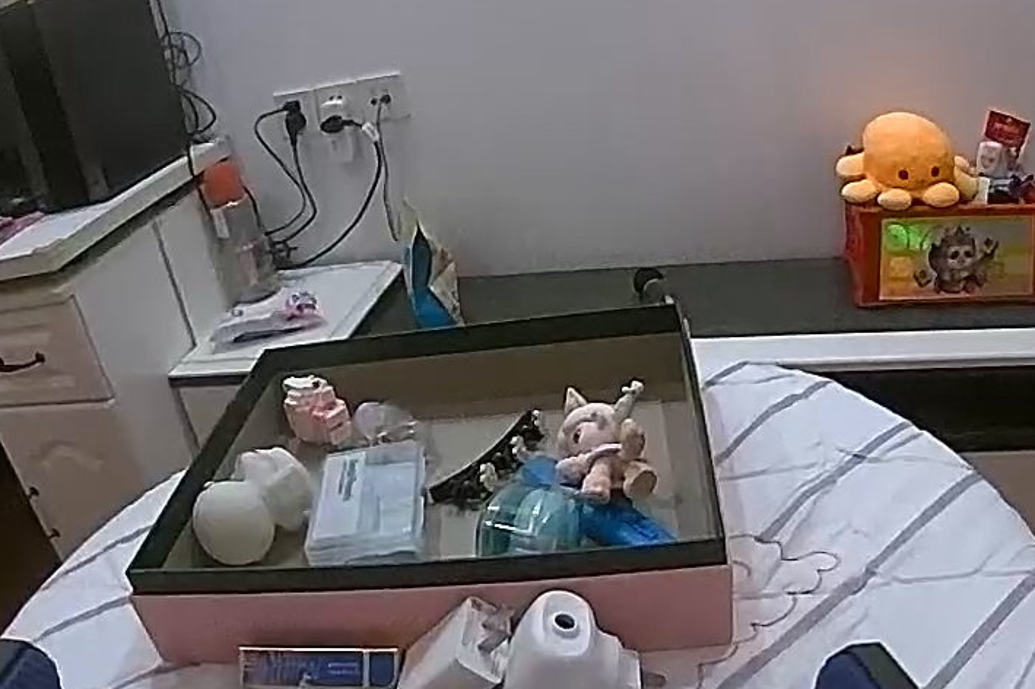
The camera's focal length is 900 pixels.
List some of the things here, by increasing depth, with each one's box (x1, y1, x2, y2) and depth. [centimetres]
- pink plush toy: [556, 382, 657, 501], 44.7 cm
- clear plastic box: [305, 441, 426, 566], 46.1 cm
- pink box: [128, 305, 733, 664], 58.7 cm
- orange octopus plush: [836, 112, 971, 212], 112.0 cm

